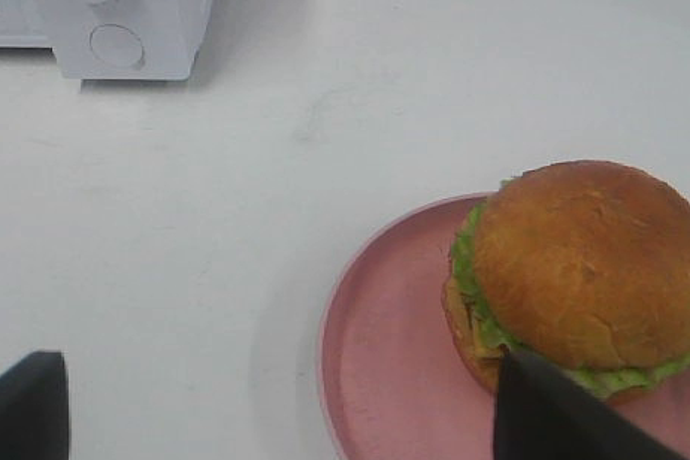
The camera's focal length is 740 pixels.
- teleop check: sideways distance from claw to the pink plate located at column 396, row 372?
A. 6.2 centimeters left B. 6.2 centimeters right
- B
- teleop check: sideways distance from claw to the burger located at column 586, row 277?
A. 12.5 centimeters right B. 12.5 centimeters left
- A
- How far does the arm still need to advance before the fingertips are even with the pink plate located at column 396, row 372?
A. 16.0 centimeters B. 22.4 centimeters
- B
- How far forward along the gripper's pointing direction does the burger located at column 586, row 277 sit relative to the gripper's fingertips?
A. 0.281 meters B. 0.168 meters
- B
